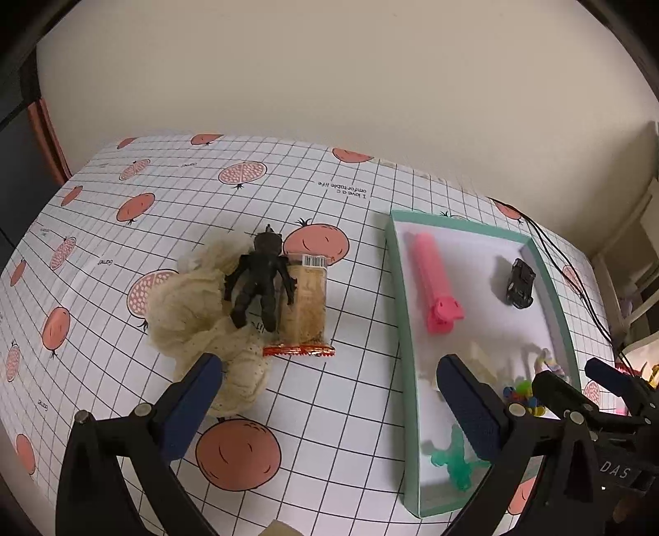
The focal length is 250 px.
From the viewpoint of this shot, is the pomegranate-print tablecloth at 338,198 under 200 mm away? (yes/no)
no

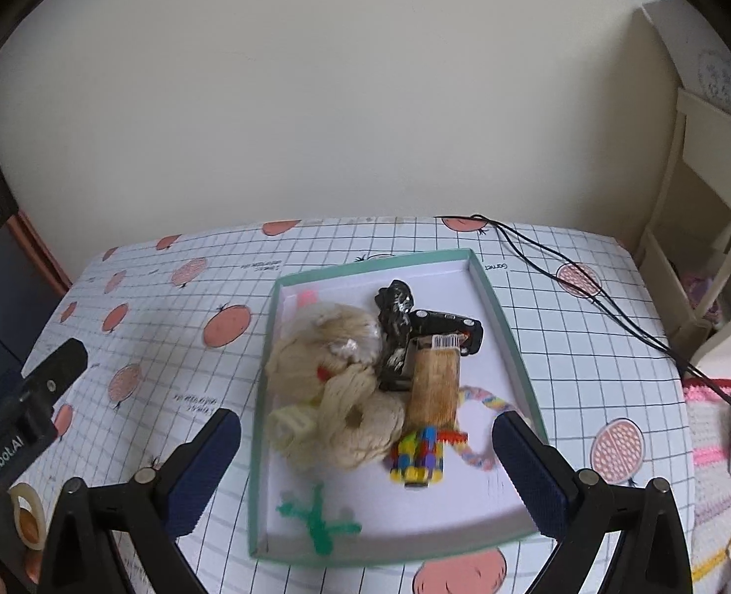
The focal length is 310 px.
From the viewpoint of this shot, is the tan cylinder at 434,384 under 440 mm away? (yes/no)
yes

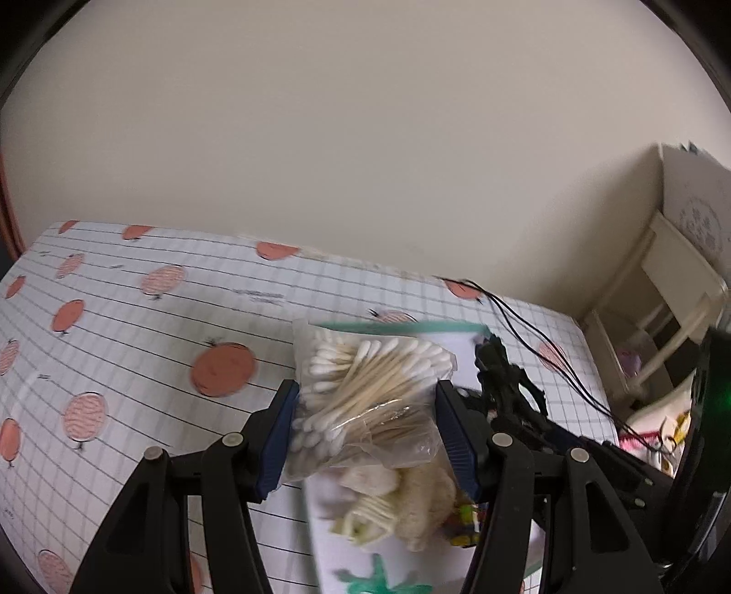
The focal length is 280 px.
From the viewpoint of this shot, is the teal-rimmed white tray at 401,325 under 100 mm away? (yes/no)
no

